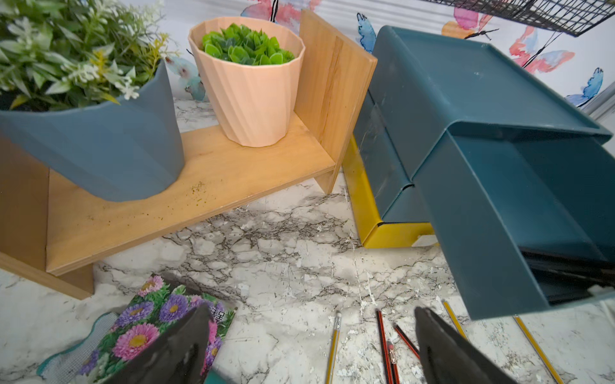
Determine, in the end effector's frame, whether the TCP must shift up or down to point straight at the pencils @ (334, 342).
down

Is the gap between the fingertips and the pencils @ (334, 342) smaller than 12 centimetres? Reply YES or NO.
NO

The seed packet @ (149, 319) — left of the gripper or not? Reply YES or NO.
YES

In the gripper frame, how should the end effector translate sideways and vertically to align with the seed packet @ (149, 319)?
17.7 centimetres to the left and 13.2 centimetres down

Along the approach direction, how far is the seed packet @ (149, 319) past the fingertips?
approx. 9.2 centimetres

